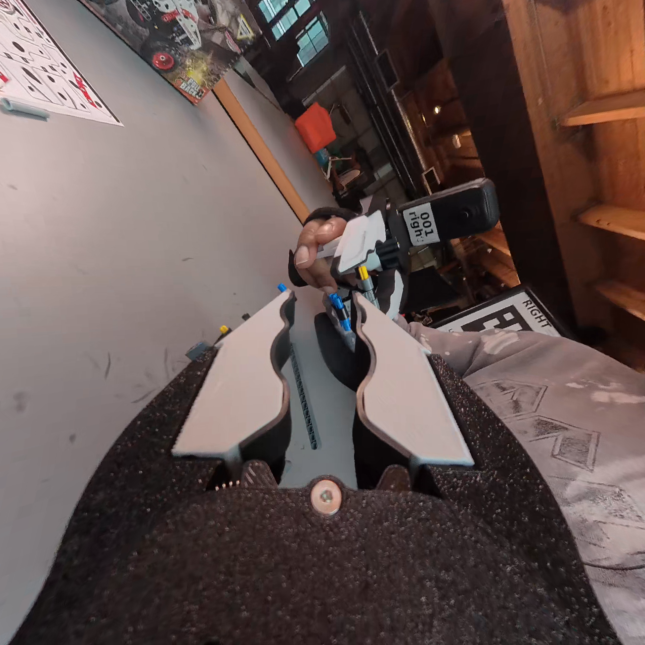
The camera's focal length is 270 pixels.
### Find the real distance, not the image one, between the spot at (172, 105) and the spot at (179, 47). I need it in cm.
roughly 6.7 centimeters

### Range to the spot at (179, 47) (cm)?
35.1 centimeters, roughly.

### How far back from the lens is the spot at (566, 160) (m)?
Looks like 3.380 meters.

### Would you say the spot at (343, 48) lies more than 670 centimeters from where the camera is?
Nope.

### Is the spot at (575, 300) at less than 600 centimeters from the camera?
Yep.

